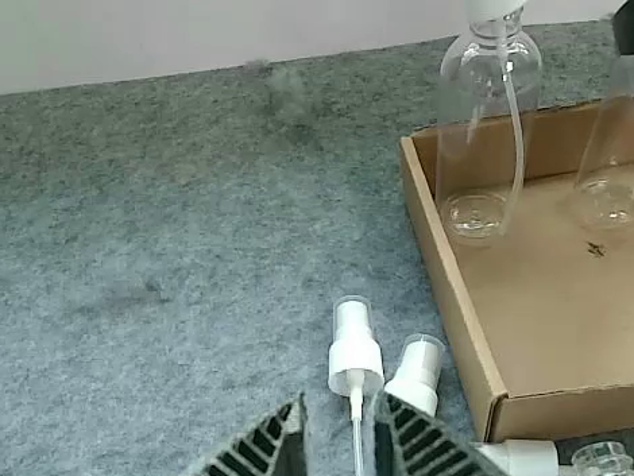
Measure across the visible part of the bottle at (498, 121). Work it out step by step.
Actual span ≈ 4.1 cm
Edges: (439, 117), (532, 124)
Apparent span = √((532 - 439)² + (124 - 117)²) = 93 px
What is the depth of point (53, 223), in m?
0.338
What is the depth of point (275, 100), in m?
0.391
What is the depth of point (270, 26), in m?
0.403
